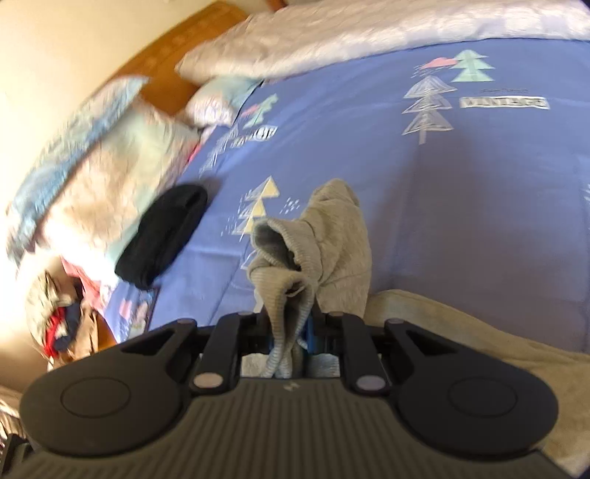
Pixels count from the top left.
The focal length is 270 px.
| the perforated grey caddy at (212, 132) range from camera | perforated grey caddy not visible |
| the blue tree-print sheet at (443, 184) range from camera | 30.9 centimeters |
